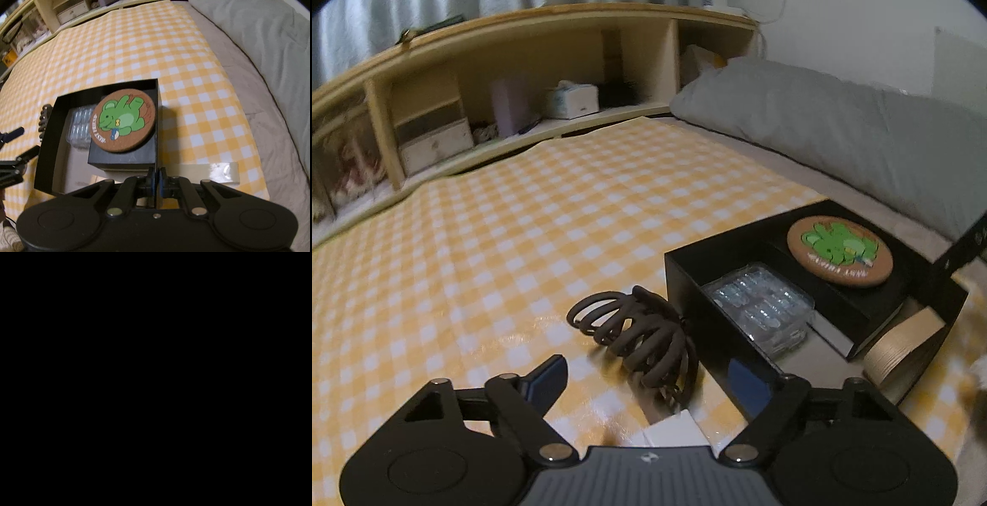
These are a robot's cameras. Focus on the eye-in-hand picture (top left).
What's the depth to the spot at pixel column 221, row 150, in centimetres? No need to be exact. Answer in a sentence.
Looking through the camera, the spot at pixel column 221, row 150 is about 21 cm away.
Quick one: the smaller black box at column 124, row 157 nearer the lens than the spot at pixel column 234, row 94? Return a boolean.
true
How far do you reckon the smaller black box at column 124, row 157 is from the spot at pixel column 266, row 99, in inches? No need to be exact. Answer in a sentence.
The distance separating the smaller black box at column 124, row 157 and the spot at pixel column 266, row 99 is roughly 12 in.
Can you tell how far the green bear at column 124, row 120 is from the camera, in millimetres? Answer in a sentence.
The green bear at column 124, row 120 sits 188 mm from the camera.
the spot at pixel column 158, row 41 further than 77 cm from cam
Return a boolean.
false
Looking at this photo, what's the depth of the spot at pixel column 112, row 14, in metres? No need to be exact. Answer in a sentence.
The estimated depth of the spot at pixel column 112, row 14 from the camera is 0.42 m.
